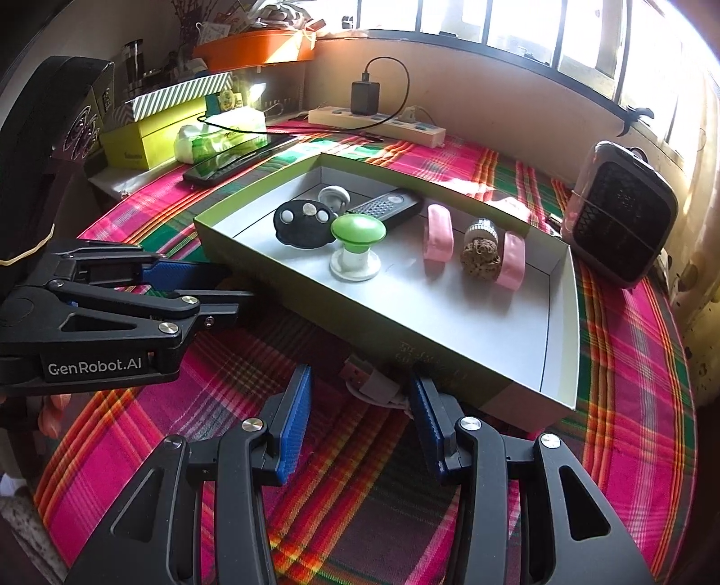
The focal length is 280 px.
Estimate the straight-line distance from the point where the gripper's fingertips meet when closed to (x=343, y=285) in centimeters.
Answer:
6.4

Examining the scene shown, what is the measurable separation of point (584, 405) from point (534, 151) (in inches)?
19.12

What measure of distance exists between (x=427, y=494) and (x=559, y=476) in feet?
0.22

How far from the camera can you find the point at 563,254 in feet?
0.56

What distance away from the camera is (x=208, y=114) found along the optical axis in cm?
44.5

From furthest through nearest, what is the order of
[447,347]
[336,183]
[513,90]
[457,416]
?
[513,90] → [336,183] → [447,347] → [457,416]

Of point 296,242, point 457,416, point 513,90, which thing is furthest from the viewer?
point 513,90

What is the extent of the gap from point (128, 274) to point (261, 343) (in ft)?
0.30

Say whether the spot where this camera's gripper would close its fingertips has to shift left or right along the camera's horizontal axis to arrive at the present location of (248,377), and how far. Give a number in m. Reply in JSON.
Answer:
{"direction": "left", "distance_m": 0.057}

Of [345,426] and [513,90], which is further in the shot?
[513,90]

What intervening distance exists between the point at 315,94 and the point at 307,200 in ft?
1.77

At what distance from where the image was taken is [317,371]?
0.14 metres

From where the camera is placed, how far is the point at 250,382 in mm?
129

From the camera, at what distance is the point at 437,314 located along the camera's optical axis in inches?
6.37

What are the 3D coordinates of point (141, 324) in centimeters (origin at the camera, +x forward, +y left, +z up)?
(6.8, 6.9, -0.7)

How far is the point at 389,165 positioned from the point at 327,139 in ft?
0.45

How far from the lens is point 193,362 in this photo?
132mm

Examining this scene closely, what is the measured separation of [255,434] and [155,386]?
0.10 metres

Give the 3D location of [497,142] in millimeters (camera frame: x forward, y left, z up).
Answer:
(424, -270, 310)

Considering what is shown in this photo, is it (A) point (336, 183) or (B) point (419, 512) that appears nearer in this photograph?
(B) point (419, 512)

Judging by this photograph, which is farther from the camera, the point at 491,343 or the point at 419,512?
the point at 491,343

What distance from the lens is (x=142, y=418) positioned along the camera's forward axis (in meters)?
0.11

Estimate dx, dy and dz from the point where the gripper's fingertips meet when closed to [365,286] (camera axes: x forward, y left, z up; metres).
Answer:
(0.043, -0.003, 0.046)

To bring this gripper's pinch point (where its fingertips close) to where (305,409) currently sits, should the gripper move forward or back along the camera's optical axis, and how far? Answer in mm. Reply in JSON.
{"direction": "back", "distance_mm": 33}

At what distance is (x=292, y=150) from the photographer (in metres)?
0.33

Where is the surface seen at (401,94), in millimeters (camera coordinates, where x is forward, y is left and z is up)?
(450, -89, 429)

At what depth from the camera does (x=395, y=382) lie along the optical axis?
12.1cm
